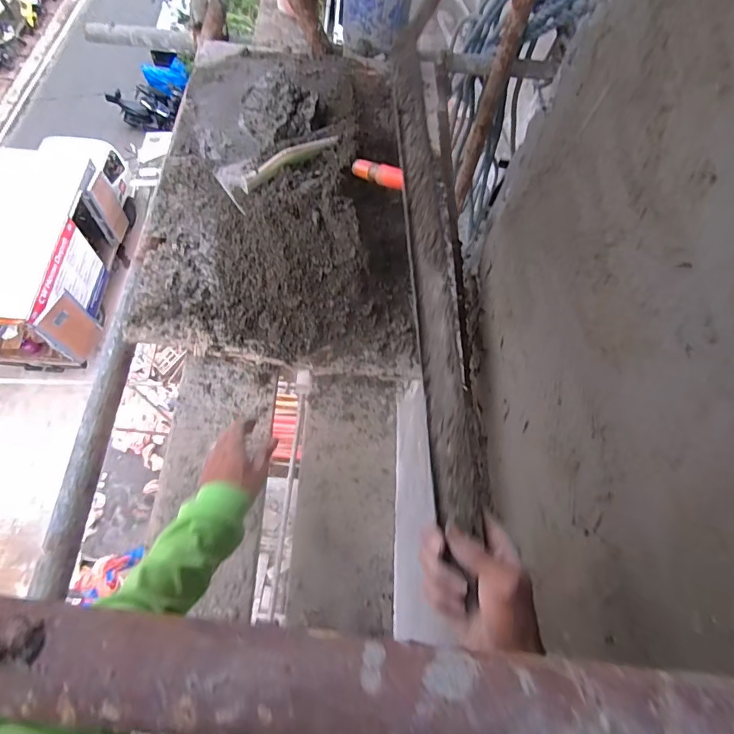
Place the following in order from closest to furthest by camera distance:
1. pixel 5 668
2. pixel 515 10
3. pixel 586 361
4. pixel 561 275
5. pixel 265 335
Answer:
1. pixel 5 668
2. pixel 586 361
3. pixel 561 275
4. pixel 265 335
5. pixel 515 10

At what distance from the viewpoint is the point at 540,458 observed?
0.621 metres

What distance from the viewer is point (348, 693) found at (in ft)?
0.656

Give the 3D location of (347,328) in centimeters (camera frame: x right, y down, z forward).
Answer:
(-3.6, -6.8, 72.6)

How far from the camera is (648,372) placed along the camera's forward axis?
0.424m

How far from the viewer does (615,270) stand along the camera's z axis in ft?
1.570

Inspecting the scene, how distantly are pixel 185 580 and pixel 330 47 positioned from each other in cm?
116.9

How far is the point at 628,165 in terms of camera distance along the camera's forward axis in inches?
18.19

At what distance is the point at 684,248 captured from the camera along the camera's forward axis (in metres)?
0.385

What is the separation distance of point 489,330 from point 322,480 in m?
0.425

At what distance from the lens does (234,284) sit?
72.5cm

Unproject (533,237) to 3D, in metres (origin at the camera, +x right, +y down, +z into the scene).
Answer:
(0.258, -0.205, 0.673)

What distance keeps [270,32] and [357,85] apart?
286 millimetres

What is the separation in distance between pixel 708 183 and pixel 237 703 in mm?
486

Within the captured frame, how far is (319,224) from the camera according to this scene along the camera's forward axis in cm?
71.2

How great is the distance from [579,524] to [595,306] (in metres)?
0.258

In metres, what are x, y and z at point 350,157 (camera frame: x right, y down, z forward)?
(-0.033, -0.401, 0.795)

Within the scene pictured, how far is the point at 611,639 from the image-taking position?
0.451 m

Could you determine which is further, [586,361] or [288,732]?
[586,361]

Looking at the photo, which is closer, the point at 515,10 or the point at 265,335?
the point at 265,335

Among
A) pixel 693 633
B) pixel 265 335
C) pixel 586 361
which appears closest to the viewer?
pixel 693 633

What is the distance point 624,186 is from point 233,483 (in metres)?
0.543

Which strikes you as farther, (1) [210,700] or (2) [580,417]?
(2) [580,417]
